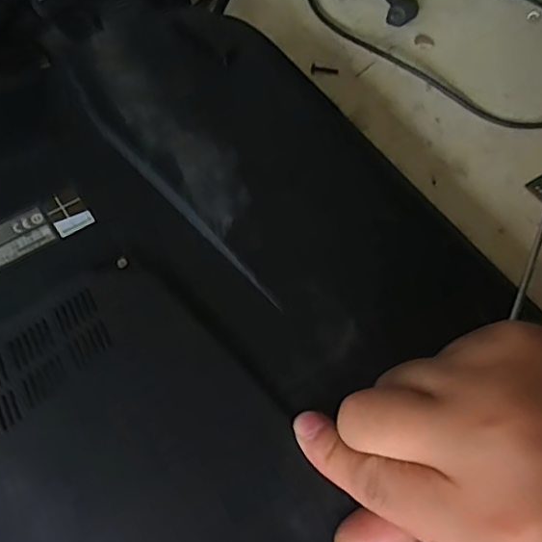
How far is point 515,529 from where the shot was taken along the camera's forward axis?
0.483ft

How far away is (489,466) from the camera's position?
15.5 centimetres

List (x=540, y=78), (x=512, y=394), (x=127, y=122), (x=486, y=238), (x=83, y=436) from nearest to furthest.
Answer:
(x=512, y=394)
(x=83, y=436)
(x=127, y=122)
(x=486, y=238)
(x=540, y=78)

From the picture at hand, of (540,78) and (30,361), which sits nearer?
(30,361)

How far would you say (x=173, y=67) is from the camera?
0.29 meters

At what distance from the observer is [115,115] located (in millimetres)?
274

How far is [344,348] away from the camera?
9.14 inches

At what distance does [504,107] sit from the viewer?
36.6cm

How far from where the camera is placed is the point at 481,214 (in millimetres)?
322

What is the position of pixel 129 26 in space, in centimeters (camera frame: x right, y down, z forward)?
(-7.6, -13.1, 31.1)

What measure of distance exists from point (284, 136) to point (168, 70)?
2.82 inches

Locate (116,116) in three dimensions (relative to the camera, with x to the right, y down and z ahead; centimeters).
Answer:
(-7.3, -7.3, 27.3)

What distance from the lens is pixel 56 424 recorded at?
209mm

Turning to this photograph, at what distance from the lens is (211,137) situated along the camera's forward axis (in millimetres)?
270

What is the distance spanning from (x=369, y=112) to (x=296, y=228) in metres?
0.14

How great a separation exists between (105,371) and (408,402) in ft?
0.37

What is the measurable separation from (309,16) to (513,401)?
0.31 meters

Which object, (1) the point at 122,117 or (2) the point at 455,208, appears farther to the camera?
(2) the point at 455,208

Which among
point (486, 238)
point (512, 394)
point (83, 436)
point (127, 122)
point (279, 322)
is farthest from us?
point (486, 238)

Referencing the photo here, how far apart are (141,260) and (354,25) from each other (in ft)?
0.80

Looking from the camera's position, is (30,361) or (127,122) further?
(127,122)

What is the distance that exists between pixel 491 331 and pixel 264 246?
0.10 meters

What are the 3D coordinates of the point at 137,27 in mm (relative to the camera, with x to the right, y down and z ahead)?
(-72, -130, 310)
